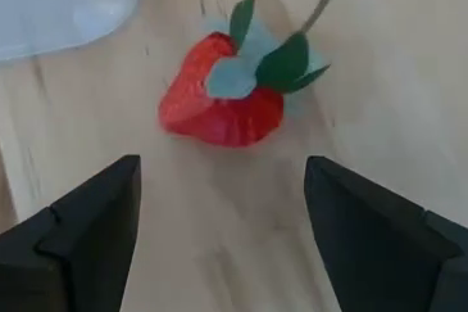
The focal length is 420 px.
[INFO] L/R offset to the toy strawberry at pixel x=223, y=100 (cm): left 0.3
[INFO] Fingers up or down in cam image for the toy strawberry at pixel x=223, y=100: up
